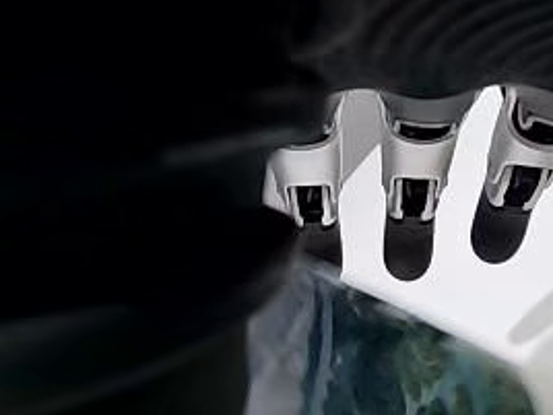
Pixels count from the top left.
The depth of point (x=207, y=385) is 6.4 cm.
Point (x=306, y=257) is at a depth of 13.3 cm.
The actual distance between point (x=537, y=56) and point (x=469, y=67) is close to 0.9 cm.
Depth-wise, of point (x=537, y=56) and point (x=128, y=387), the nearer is point (x=128, y=387).
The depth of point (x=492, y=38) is 7.6 cm.
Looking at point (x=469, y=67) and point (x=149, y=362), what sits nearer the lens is point (x=149, y=362).
